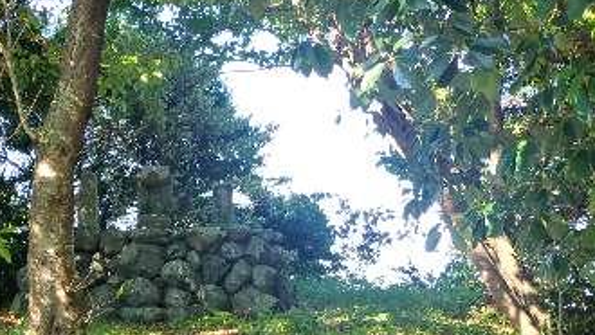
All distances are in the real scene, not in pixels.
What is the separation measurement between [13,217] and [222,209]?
4.79 meters

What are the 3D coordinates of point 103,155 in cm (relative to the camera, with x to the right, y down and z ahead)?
(-489, -30, 1890)

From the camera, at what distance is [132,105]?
19.0 meters

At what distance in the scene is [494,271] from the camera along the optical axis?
8.58 m

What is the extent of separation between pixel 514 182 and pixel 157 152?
1639cm

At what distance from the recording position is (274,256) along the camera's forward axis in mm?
16617

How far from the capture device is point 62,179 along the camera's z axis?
8.96 meters

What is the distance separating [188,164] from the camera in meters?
20.5

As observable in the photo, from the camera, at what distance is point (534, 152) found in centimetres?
337

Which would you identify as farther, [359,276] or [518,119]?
[359,276]

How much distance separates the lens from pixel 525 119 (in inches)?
179

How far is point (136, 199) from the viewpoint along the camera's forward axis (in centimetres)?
1895

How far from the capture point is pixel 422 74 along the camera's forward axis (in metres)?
3.29

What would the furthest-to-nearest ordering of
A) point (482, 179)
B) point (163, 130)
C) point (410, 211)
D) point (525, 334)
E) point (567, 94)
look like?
1. point (163, 130)
2. point (525, 334)
3. point (482, 179)
4. point (410, 211)
5. point (567, 94)

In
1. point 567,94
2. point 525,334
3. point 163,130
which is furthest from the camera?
point 163,130

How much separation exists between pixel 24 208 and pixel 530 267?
11.4 metres

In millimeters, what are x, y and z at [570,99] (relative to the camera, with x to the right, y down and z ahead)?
(1021, -248, 3016)

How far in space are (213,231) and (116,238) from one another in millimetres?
2077

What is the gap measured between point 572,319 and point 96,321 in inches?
345

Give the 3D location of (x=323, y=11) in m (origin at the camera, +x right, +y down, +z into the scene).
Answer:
(0.12, -0.74, 3.74)

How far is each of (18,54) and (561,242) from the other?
9.51m
